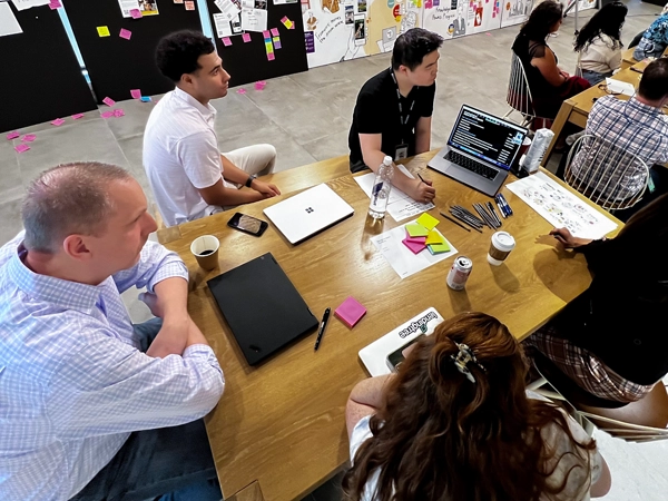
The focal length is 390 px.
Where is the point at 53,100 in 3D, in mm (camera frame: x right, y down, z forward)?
(-2440, -1305, 3426)

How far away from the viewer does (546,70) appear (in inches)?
117

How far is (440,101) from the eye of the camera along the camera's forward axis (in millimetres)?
4078

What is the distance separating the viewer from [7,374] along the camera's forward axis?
81 centimetres

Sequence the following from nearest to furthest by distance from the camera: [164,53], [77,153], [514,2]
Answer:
[164,53], [77,153], [514,2]

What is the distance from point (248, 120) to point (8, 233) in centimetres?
207

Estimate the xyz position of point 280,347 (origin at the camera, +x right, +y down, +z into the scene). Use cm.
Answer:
(-15, 27, 110)

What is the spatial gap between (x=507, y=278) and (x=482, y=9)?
18.3 feet

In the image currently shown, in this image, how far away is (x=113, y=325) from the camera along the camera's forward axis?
1.08 meters

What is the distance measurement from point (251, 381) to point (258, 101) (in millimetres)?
3503

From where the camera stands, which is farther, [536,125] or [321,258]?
[536,125]

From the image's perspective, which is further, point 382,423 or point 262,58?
point 262,58

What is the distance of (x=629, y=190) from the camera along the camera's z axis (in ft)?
7.52

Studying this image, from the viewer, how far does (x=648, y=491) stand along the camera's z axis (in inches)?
62.0

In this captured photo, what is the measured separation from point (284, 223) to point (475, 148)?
99 centimetres

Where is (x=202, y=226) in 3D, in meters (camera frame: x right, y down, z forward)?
(-0.48, -0.09, 1.44)

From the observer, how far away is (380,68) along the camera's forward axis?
15.2ft

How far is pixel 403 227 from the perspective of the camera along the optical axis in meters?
1.49

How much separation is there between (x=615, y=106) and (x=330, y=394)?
2.31 metres

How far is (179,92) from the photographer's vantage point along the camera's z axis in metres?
1.75

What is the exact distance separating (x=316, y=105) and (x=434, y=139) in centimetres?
126

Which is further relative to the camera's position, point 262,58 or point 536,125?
point 262,58

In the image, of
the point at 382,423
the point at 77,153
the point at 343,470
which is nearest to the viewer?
the point at 382,423
